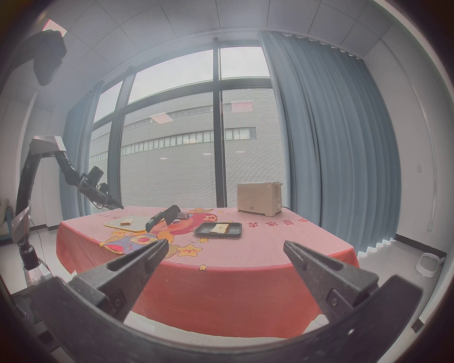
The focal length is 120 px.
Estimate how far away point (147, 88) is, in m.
1.277
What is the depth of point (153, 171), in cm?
129.0
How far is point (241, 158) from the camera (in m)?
1.133
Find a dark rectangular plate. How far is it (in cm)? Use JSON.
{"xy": [208, 232], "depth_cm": 39.7}
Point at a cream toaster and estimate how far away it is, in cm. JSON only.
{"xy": [259, 198], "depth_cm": 59.8}
